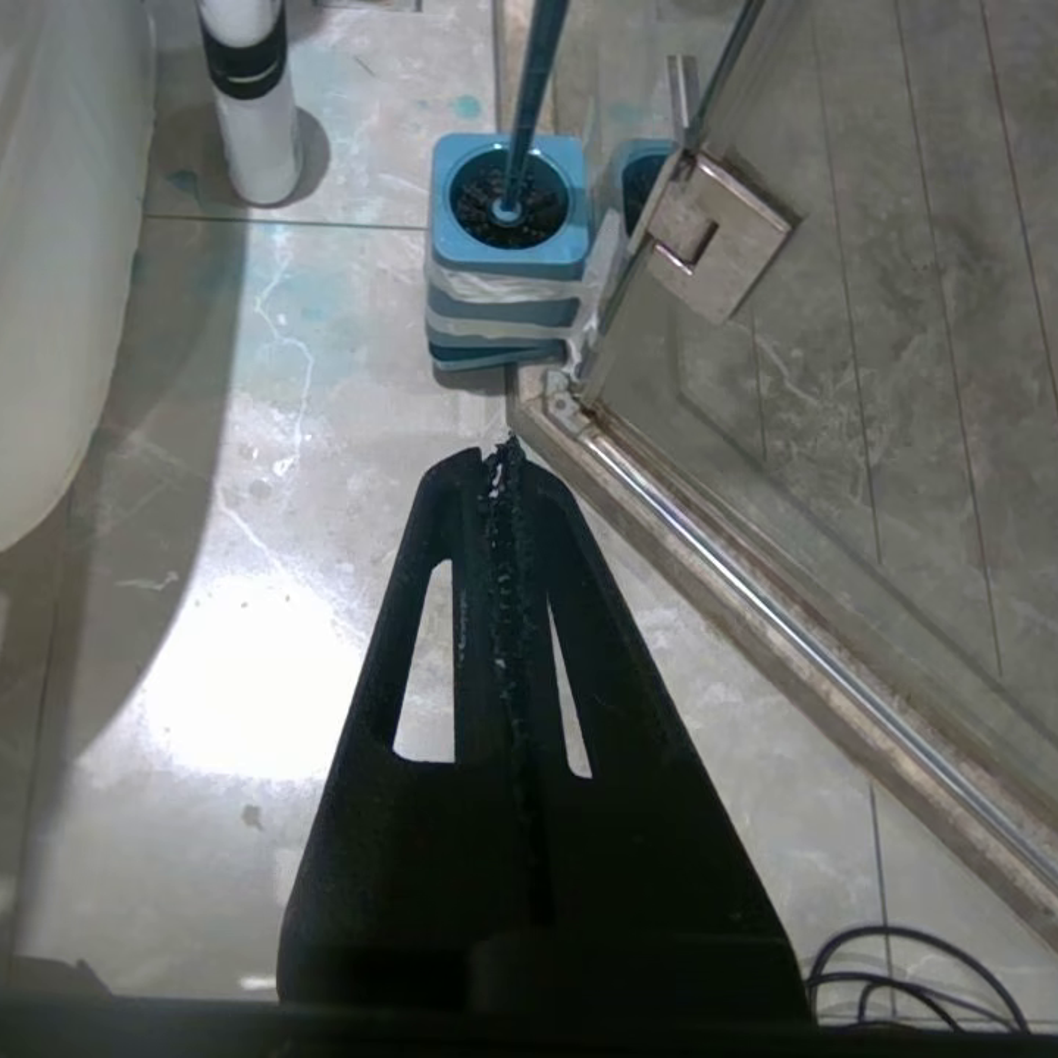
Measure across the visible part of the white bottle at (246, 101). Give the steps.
Actual size: about 5.4 cm
Edge pixels: (216, 105), (292, 97)
Size in pixels = sqrt((292 - 216)^2 + (105 - 97)^2) = 76 px
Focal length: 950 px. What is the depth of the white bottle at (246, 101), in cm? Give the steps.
Distance = focal length * actual size / size in pixels = 950 * 5.4 / 76 = 67.5 cm
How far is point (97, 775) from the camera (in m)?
0.65
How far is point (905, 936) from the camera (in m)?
0.60
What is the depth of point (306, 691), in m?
0.66
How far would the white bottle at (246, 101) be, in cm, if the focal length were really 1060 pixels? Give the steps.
Distance = focal length * actual size / size in pixels = 1060 * 5.4 / 76 = 75.3 cm
